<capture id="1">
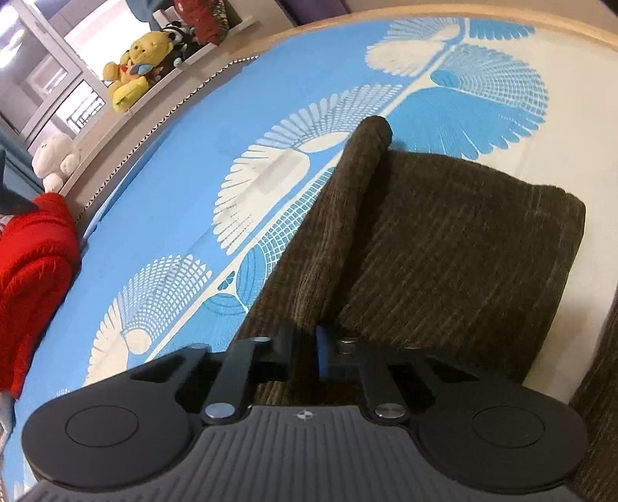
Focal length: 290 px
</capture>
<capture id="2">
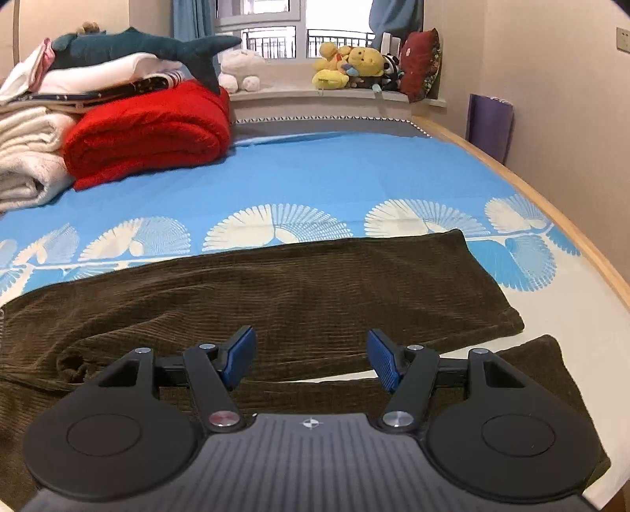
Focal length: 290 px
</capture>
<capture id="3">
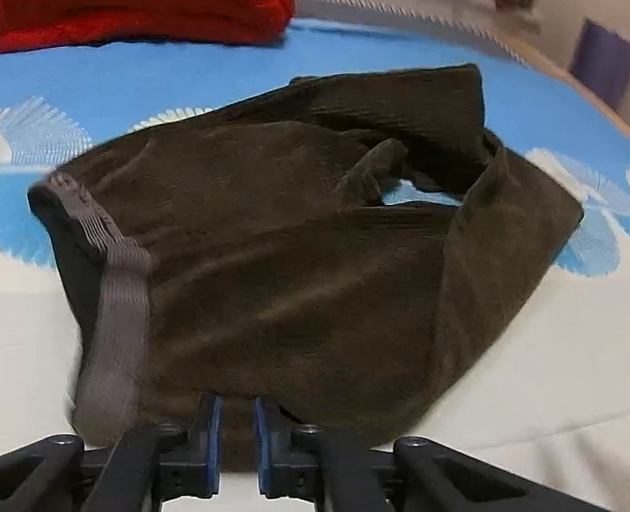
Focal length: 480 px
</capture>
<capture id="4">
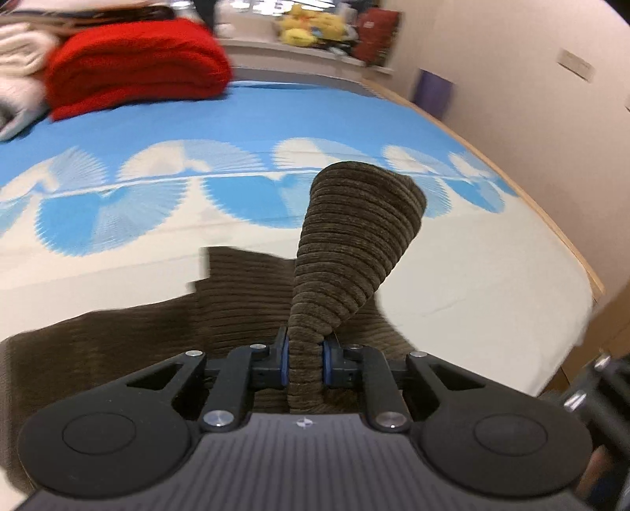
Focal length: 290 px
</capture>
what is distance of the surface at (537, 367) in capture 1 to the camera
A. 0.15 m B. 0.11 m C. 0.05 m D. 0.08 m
B
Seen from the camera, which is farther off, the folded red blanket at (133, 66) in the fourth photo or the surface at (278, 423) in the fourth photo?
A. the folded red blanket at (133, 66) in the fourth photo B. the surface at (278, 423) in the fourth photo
A
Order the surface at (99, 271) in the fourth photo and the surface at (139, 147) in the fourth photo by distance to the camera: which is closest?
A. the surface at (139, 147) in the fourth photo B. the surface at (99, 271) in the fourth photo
B
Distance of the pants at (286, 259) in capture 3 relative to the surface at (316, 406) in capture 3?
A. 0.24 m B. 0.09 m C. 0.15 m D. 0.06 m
C
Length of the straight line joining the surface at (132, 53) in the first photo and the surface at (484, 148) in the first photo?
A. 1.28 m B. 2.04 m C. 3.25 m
A
